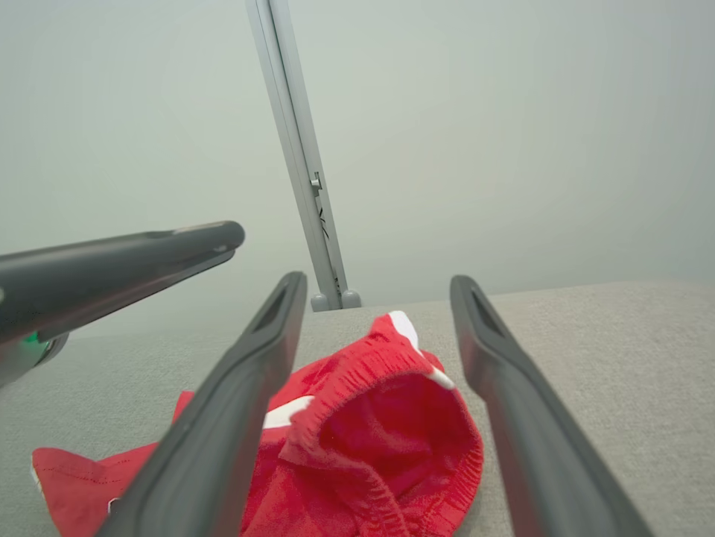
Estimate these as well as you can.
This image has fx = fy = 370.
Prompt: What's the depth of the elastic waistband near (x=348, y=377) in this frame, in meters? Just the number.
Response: 0.165

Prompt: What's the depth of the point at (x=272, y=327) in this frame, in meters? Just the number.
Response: 0.086

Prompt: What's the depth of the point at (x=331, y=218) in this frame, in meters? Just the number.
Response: 0.729

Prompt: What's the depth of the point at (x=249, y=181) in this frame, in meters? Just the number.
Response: 0.723

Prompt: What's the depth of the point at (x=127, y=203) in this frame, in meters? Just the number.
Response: 0.785

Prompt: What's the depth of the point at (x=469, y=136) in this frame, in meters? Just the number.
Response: 0.620

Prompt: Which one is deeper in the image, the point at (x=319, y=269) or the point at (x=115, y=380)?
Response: point at (x=319, y=269)

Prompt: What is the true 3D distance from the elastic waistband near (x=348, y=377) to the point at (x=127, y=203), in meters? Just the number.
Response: 0.803

